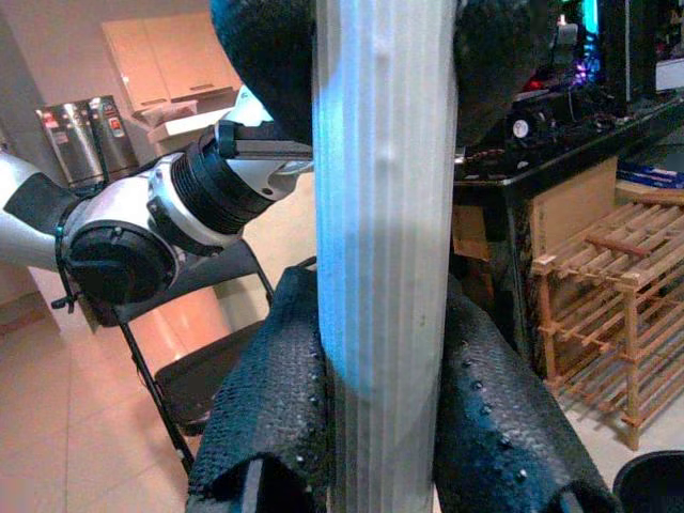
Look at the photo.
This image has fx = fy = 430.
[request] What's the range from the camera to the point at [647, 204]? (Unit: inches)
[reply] 43.1 in
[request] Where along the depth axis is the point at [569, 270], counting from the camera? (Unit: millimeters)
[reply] 979 mm
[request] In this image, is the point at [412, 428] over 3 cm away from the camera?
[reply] Yes
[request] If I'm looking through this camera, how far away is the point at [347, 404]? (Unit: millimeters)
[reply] 69 mm
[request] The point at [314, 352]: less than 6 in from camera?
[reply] Yes
